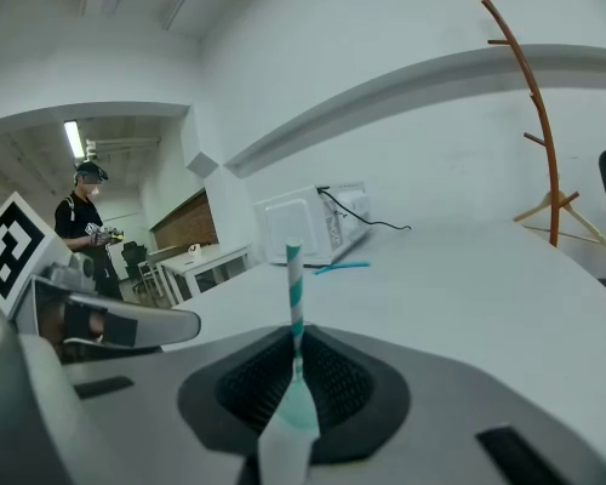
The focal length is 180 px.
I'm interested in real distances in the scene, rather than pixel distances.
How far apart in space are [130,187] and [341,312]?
6900mm

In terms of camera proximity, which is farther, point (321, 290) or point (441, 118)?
point (441, 118)

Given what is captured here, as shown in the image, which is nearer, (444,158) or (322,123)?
(444,158)

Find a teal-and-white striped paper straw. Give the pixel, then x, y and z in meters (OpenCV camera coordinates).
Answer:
[293,286], at (-0.004, 0.022, 0.088)

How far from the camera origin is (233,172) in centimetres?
153.6

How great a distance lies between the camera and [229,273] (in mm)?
1905

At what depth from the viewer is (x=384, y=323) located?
27.7 centimetres

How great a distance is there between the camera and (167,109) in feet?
3.919

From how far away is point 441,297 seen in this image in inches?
11.37

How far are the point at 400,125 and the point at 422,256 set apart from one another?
709mm

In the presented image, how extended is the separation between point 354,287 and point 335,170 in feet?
2.772

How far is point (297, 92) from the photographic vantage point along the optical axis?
2.900ft

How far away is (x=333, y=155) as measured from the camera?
3.395ft

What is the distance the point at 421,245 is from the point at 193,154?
181.0cm

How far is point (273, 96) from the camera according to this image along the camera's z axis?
977mm

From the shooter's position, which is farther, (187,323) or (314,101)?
(314,101)

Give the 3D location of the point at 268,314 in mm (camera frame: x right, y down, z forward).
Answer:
(-74, 158, 382)

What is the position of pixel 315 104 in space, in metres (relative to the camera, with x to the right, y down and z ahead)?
(0.075, -0.748, 0.852)
